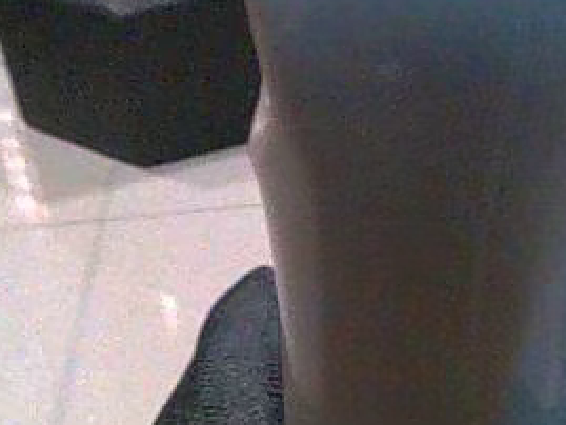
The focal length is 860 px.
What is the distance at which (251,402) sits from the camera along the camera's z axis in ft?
0.22

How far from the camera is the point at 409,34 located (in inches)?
2.40

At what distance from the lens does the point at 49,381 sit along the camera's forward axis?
1.09m

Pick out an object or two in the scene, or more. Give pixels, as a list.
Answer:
- white-tipped broom handle (480, 165)

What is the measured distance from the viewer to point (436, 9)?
0.06 meters
